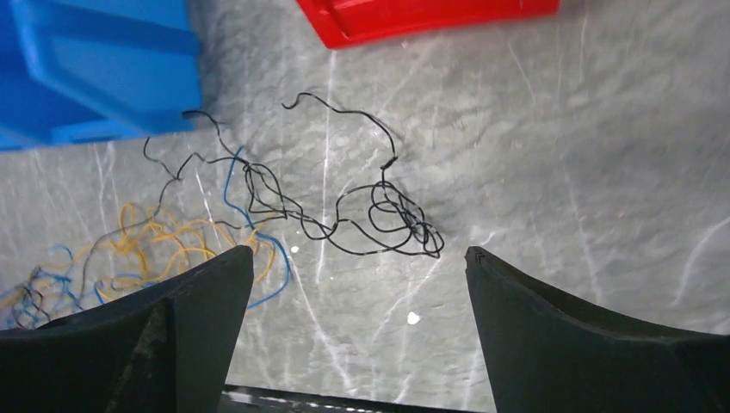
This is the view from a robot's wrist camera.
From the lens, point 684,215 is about 0.18 m away.
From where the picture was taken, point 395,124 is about 0.24 m away.
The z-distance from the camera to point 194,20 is 0.29 m.
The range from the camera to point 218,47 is 0.28 m.
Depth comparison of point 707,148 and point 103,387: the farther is point 707,148.
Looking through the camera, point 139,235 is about 0.39 m away.
